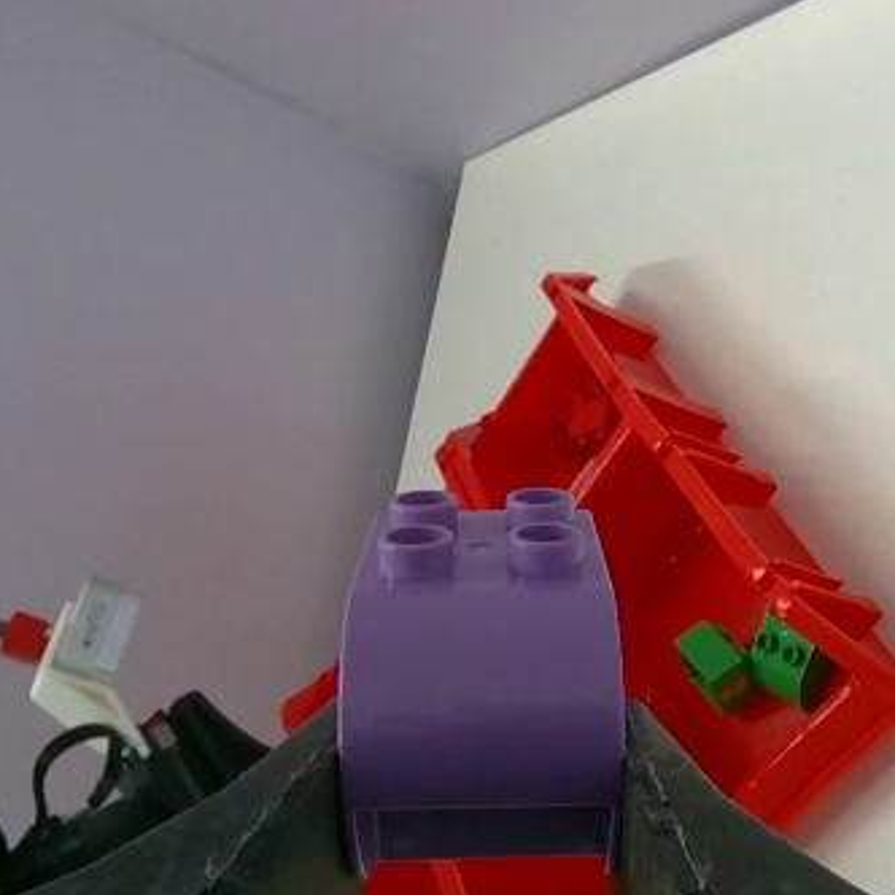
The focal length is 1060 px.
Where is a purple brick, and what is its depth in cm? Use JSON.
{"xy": [481, 659], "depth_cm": 12.4}
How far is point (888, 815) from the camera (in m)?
0.440
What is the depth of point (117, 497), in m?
0.768
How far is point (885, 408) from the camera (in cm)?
48.0
